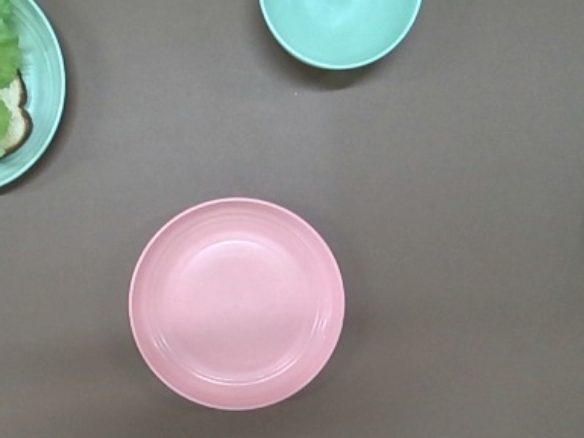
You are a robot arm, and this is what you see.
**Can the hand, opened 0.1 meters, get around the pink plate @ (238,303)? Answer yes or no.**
No

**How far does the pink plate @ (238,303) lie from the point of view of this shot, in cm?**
56.3 centimeters.

